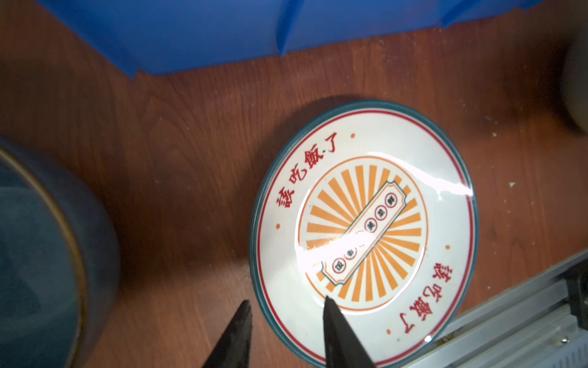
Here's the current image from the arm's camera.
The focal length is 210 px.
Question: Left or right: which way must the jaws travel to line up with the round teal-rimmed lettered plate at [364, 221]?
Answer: right

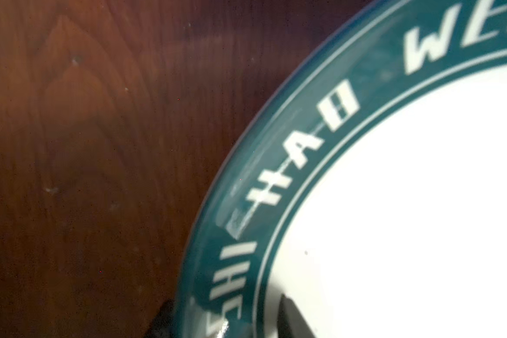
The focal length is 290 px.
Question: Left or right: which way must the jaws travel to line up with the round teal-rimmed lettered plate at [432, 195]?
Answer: right

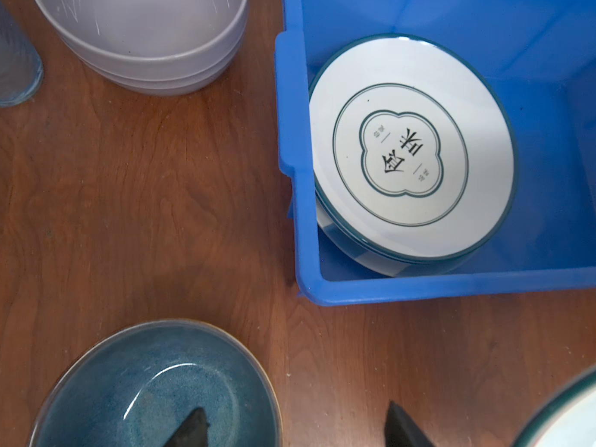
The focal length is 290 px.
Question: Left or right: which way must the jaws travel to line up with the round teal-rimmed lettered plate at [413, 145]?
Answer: right

